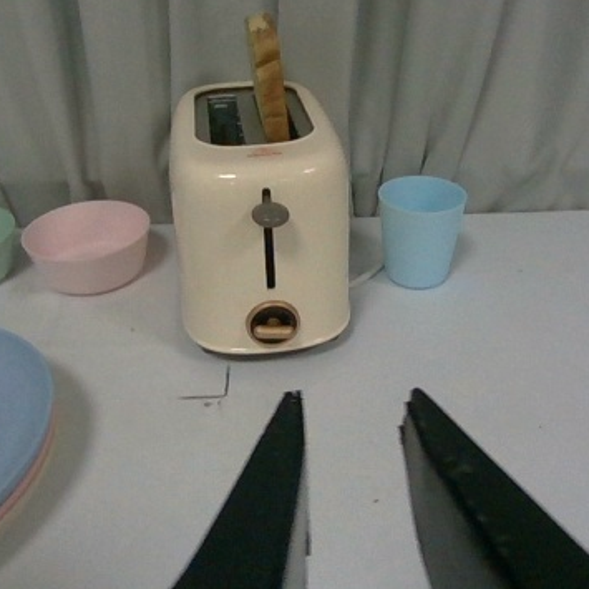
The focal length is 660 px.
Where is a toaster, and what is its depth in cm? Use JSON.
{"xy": [261, 206], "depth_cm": 43.7}
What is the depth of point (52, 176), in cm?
68.9
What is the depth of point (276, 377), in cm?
50.5
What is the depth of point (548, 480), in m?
0.417
